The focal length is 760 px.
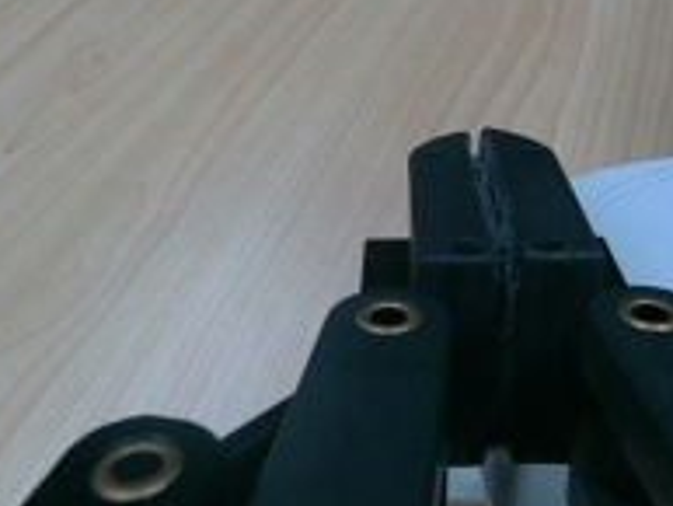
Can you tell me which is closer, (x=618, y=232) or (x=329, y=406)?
(x=329, y=406)

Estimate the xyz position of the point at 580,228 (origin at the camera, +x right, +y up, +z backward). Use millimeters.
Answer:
(28, 3, -85)

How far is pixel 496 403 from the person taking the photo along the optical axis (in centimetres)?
8.8

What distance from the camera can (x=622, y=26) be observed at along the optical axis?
1.047 feet

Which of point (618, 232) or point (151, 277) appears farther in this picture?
point (151, 277)

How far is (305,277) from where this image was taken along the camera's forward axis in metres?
0.256

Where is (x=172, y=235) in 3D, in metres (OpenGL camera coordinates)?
(-0.057, 0.007, -0.274)

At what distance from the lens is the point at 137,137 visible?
1.009 feet

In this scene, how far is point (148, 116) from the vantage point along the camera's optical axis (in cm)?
31.5

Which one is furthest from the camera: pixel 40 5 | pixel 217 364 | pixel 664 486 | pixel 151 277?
pixel 40 5

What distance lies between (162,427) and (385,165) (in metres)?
0.224

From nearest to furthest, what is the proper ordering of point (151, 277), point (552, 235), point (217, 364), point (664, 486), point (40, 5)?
point (664, 486) < point (552, 235) < point (217, 364) < point (151, 277) < point (40, 5)

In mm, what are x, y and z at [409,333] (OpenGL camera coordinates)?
(7, -8, -75)

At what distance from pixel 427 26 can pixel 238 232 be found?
5.33 inches

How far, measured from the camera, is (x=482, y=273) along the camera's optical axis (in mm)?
83

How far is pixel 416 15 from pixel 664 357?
0.972 feet

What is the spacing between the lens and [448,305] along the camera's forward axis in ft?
0.276

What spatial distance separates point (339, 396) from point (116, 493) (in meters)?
0.019

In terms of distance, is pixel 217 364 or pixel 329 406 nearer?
pixel 329 406

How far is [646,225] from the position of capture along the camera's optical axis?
101 millimetres

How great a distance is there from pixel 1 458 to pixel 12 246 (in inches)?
3.18

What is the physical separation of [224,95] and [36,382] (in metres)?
0.135

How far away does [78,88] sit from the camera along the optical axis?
1.082 ft
